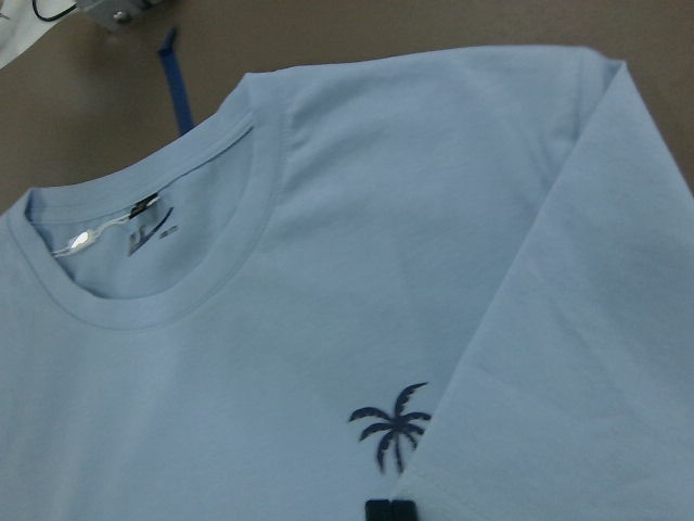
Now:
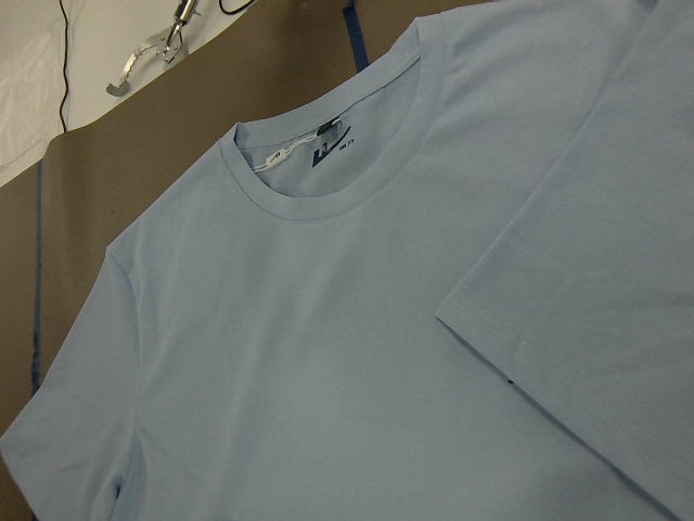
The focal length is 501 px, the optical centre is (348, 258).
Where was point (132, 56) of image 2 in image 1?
out of view
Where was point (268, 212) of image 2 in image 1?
[73, 315]
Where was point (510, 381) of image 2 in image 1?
out of view
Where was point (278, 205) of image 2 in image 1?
[86, 307]
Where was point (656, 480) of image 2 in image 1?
out of view
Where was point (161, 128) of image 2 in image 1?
out of view
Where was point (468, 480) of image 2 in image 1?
out of view
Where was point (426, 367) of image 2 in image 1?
out of view
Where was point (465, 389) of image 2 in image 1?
out of view
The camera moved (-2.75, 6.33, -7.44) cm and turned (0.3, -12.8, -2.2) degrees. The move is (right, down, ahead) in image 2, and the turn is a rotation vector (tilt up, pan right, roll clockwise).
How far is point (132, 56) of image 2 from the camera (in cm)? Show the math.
In image 1: out of view, so can't triangulate
Depth by eye ≈ 68.1 cm
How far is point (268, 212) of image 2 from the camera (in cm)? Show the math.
In image 1: (73, 315)
Lens distortion: small
Corrected for the turn = (73, 315) rotated by (-0.3, 12.8, 2.2) degrees = (203, 305)
Disparity in y = 305 − 212 = 93 px
Pixels from centre = 305 − 258 = 47 px
Depth = (focal length × move down − pixels from centre × move ahead) / disparity = (501 × 6.33 − 47 × (-7.44)) / 93 = (3171.33 − (-349.68)) / 93 = 3521.01 / 93 = 37.9 cm
